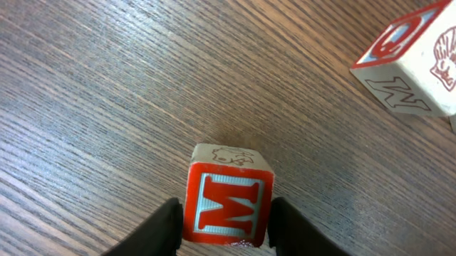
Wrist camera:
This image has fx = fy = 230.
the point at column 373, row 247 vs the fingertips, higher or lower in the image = Lower
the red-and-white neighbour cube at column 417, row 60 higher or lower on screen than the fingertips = Higher
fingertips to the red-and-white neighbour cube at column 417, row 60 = Right by 6.6 cm, up by 5.8 cm and forward by 1.1 cm
